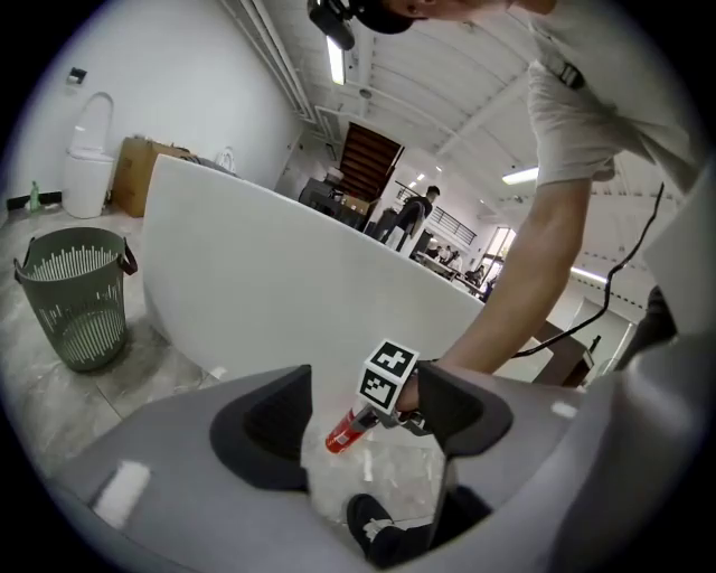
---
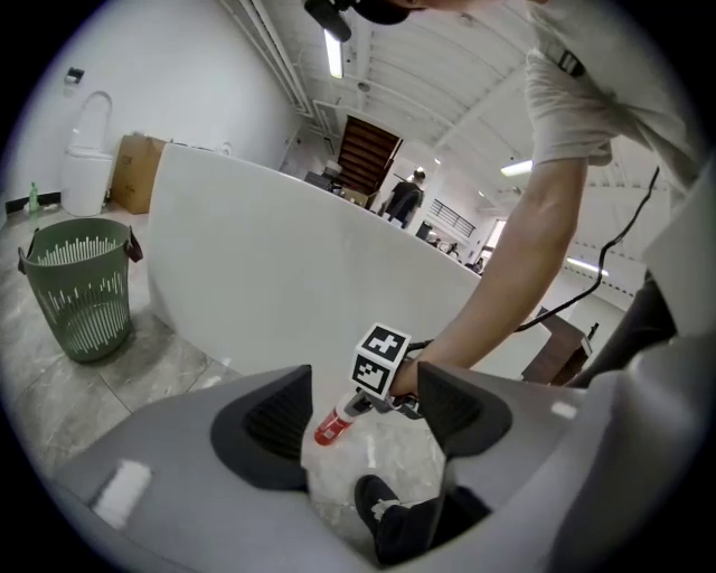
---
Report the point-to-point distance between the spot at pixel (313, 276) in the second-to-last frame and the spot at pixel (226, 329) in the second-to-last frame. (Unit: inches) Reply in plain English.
Best guess: 10.4 in.

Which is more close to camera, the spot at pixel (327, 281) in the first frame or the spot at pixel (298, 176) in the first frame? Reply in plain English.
Looks like the spot at pixel (327, 281) in the first frame.

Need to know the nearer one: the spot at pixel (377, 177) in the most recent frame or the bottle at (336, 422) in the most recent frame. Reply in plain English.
The bottle at (336, 422) in the most recent frame is nearer.

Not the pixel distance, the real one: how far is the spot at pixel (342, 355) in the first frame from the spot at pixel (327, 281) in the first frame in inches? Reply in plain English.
The distance is about 6.3 in.

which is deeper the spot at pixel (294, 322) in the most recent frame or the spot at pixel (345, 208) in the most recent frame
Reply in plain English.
The spot at pixel (294, 322) in the most recent frame, by depth.

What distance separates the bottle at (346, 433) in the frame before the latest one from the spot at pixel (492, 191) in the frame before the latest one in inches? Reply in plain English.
It comes to 175.0 in.

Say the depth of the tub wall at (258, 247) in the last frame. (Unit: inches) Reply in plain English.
11.6 in or so.

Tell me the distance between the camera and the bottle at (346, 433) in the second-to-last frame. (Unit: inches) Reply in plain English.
I'd say 11.4 in.

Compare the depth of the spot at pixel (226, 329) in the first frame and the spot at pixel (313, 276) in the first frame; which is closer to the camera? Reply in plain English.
Going with the spot at pixel (313, 276) in the first frame.

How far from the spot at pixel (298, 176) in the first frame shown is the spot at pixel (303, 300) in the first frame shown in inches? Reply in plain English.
roughly 212.3 in

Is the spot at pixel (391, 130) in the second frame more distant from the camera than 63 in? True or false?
True

